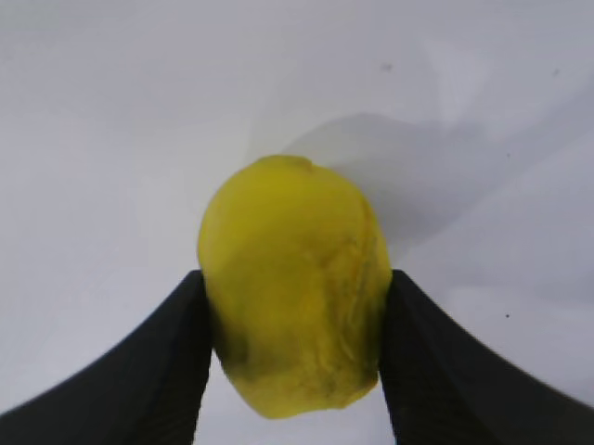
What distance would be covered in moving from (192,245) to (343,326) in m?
0.065

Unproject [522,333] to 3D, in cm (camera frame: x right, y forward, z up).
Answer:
(7.6, 15.7, -4.4)

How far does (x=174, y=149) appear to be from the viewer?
0.451 feet

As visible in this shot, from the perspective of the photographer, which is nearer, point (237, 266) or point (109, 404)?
point (109, 404)

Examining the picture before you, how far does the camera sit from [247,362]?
10.3cm

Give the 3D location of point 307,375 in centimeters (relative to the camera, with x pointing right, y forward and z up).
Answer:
(0.2, 10.2, -3.8)

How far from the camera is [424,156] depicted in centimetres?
13.7

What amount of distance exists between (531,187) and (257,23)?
3.74 inches

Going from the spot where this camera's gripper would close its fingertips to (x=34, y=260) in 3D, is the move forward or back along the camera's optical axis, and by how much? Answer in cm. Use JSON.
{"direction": "forward", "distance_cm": 2.8}

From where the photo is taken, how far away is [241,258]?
10.1 centimetres

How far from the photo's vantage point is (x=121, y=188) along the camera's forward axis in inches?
5.56

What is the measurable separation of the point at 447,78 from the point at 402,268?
61mm

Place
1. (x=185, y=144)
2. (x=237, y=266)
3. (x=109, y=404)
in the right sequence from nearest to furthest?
(x=109, y=404) < (x=237, y=266) < (x=185, y=144)

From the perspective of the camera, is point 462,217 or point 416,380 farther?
point 462,217

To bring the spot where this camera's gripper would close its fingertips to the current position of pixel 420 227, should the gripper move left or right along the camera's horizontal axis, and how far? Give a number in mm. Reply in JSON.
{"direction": "right", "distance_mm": 40}

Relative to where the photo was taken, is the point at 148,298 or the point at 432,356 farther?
the point at 148,298

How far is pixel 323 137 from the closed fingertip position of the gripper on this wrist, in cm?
4.9

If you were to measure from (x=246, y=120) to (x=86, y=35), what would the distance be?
4.9cm

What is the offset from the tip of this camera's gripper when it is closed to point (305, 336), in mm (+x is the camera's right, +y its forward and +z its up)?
(3, -21, -3)

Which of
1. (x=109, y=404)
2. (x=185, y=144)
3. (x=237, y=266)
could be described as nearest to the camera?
(x=109, y=404)

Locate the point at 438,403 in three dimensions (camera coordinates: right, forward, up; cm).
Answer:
(2.3, 7.4, -3.2)

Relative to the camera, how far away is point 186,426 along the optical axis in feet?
0.301

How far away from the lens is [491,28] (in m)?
0.126

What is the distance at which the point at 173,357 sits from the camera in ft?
0.266

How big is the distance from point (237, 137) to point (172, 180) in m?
0.025

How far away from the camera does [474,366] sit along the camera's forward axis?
0.246 feet

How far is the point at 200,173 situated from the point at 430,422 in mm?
93
